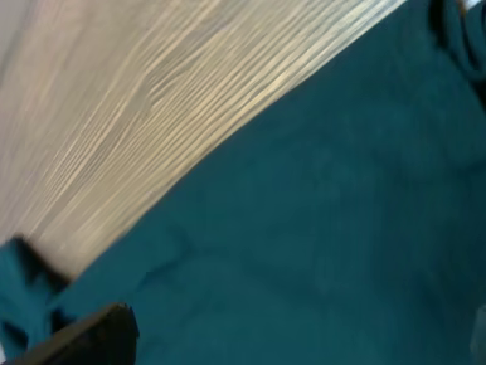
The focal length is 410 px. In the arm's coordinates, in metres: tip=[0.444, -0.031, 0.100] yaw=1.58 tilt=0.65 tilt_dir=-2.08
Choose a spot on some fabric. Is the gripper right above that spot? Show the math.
Fabric: at (423, 194)
Going straight down, the gripper lands at: (429, 232)
Gap right in the image ≈ -0.003 m
Gap up in the image ≈ 0.017 m
Image right, in the arm's axes = (cos(yaw), sin(yaw)) = (cos(1.58), sin(1.58)) = (-0.009, 1.000)
Image up, in the arm's axes = (-sin(yaw), cos(yaw)) = (-1.000, -0.009)
Move = gap right * image right + gap up * image up = -0.003 * (-0.009, 1.000) + 0.017 * (-1.000, -0.009) = (-0.017, -0.003) m
Target = tip + move = (0.444, -0.031) + (-0.017, -0.003) = (0.427, -0.034) m
Length of the move = sqrt((-0.017)^2 + (-0.003)^2) = 0.017 m
Lined up (within 0.02 m)? 0.017 < 0.02, so yes
